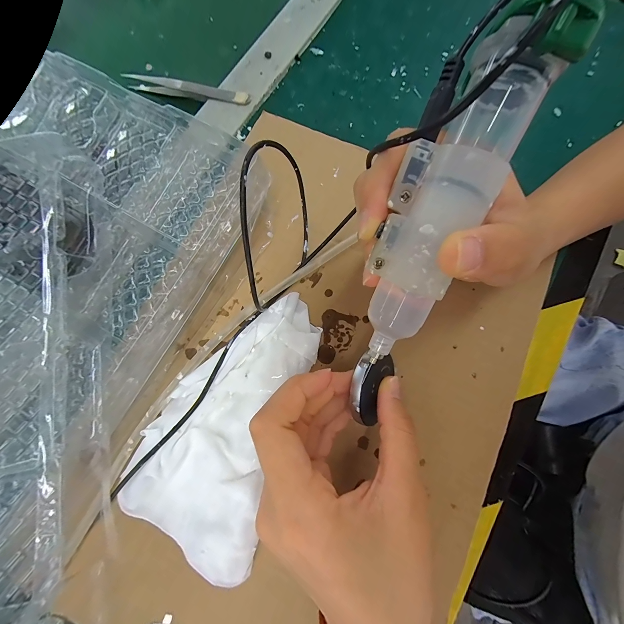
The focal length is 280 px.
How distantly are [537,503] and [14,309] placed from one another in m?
0.438

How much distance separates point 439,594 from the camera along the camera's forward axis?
16.6cm

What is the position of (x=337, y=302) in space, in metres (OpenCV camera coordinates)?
(0.019, -0.007, 0.201)

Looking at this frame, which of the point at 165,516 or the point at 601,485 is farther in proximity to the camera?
the point at 601,485

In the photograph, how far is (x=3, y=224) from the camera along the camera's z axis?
0.169m

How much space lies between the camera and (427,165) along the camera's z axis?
0.106 metres

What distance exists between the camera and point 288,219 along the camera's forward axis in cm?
21.6

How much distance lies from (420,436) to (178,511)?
157 mm

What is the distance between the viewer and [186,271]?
0.578 ft

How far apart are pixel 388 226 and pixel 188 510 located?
0.193 metres

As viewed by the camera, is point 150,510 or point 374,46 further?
point 374,46

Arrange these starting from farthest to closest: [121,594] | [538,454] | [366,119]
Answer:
[538,454], [366,119], [121,594]

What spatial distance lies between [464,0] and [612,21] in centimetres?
13.1

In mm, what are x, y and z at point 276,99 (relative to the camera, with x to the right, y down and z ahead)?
(-32, -190, 246)

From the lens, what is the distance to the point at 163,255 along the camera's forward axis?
0.177m

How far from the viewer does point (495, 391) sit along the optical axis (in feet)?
0.617

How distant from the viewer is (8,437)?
0.143 meters

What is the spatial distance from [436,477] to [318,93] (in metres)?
0.318

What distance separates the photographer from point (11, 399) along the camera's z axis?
5.83 inches

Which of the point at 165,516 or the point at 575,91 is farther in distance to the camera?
the point at 575,91

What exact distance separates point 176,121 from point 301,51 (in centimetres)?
15.1

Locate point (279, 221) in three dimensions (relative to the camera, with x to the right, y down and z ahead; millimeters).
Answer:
(-26, -71, 217)

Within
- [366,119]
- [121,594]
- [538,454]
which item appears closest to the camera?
[121,594]
